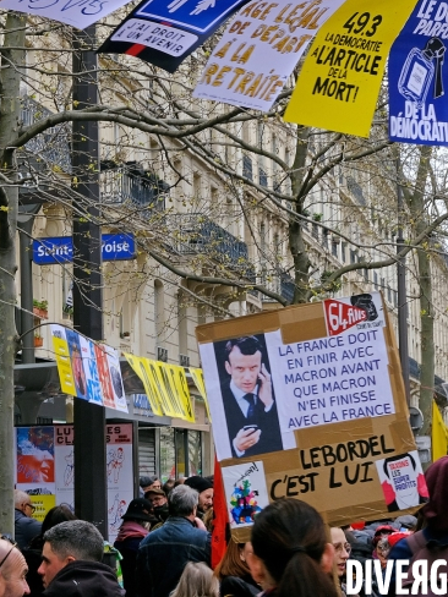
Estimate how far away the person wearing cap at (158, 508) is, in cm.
1122.7
